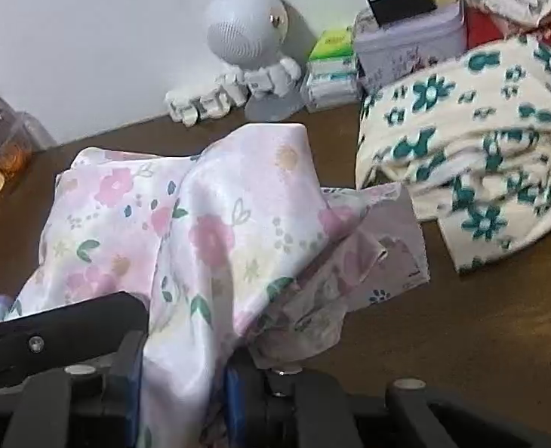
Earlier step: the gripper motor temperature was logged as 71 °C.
Estimate how far from the lens the green-flowered cloth near (480, 151) is. (in millimetres)
324
Between pixel (33, 220) and pixel (478, 386), what's closest to the camera?
pixel (478, 386)
Which of the pink flowery garment near (186, 249) or pixel (89, 342) is the shorter distance from the camera?
pink flowery garment near (186, 249)
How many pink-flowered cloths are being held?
One
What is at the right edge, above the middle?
A white cloth with green flowers
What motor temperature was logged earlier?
The logged gripper motor temperature was 71 °C.
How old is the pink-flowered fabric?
Can't tell from the photo
